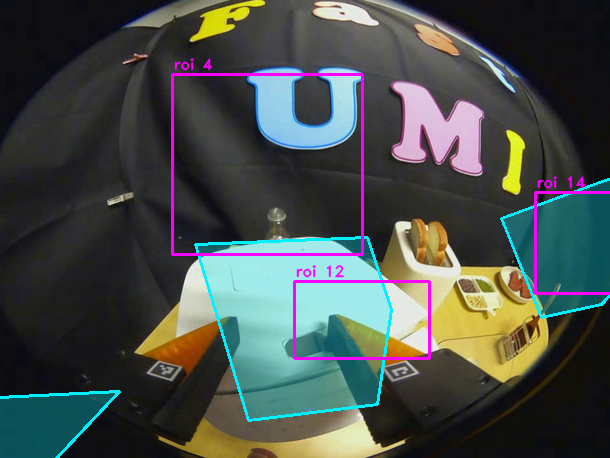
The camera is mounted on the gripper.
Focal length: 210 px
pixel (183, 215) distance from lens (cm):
61.6
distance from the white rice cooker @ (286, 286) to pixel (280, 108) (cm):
50.9
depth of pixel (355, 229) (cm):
61.9
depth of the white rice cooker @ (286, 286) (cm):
22.1
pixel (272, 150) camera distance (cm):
52.2
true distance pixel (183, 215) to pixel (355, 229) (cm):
58.2
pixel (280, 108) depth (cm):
46.2
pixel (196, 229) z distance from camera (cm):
65.0
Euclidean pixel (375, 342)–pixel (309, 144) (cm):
52.7
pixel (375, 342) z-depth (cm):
10.2
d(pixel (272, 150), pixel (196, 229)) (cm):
41.3
